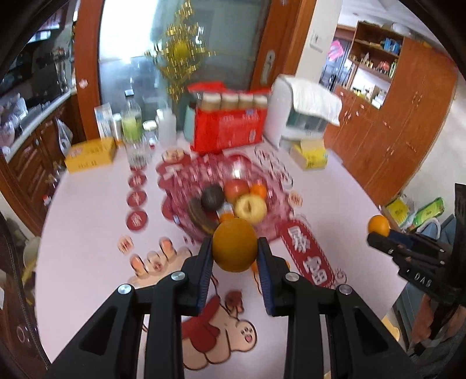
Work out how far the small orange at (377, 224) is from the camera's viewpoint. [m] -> 0.160 m.
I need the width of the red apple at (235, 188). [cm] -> 6.1 cm.
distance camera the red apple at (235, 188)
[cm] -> 41.4 cm.
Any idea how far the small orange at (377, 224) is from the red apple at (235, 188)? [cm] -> 30.8 cm.
